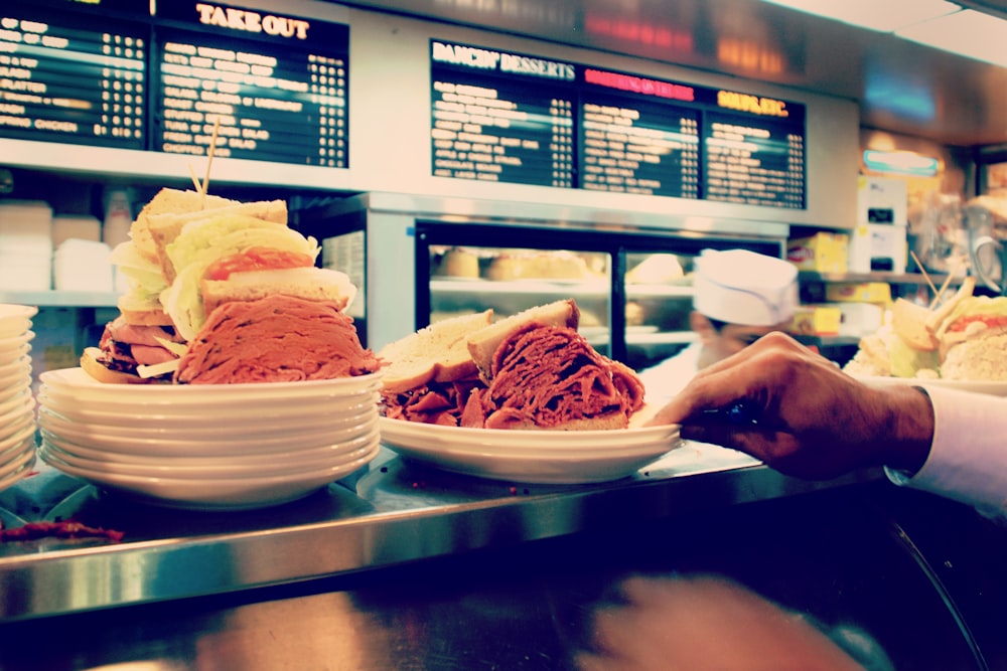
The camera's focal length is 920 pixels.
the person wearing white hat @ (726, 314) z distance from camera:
1.98m
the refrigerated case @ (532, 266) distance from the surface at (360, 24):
0.75m
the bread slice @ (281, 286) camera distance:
0.68m
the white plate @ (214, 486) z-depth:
0.62m
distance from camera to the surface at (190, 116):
1.88m
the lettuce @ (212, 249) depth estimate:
0.69m
